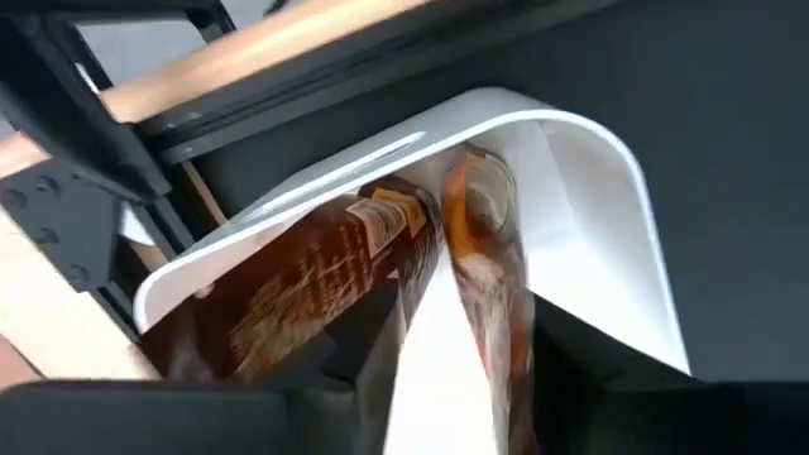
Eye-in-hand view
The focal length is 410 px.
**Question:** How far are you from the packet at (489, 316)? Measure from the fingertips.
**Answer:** about 2 cm

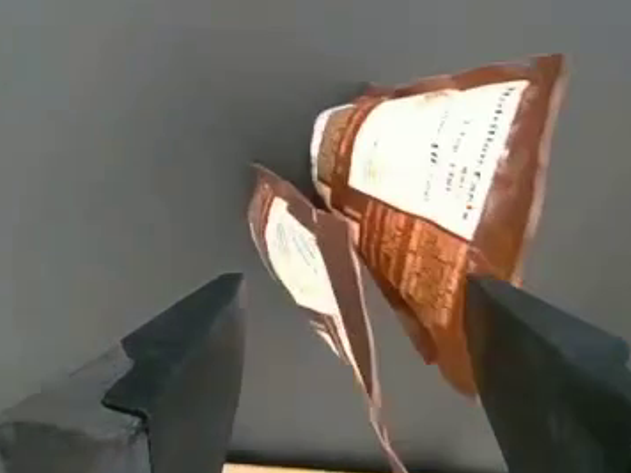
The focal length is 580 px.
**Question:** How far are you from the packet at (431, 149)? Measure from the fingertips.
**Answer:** about 6 cm

